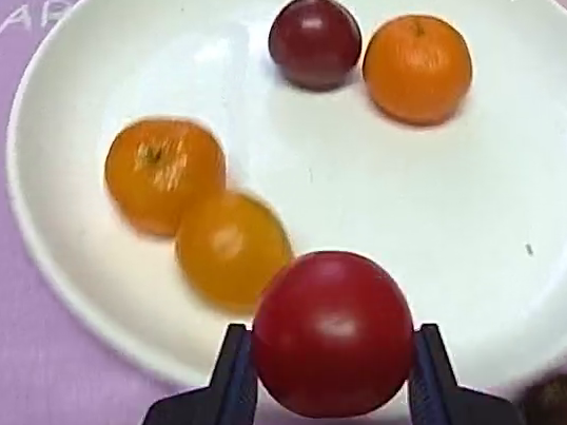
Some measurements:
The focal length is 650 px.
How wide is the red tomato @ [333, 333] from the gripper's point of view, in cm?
2.8 centimeters
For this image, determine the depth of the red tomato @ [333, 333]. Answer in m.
0.105 meters
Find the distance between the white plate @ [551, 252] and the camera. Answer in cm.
23.4 centimeters
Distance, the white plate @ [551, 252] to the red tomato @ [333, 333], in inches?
6.0 inches
